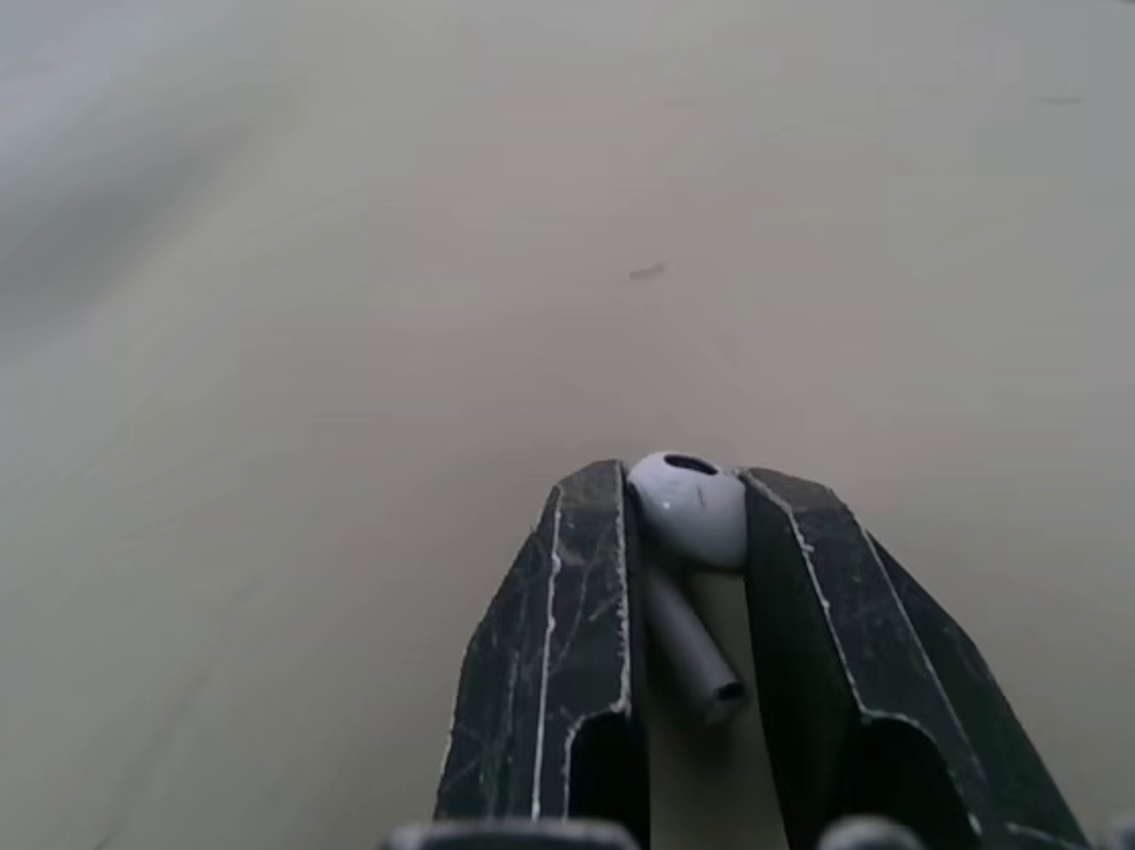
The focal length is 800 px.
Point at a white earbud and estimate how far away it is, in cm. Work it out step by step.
Location: (695, 500)
Endpoints: (628, 480), (746, 530)
Apparent size = √((746 − 628)² + (530 − 480)²) = 128 px
Actual size ≈ 1.5 cm
Depth = focal length × actual size / apparent size = 800 × 1.5 / 128 = 9.4 cm
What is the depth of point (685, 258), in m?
0.13
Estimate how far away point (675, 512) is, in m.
0.09
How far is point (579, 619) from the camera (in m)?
0.06
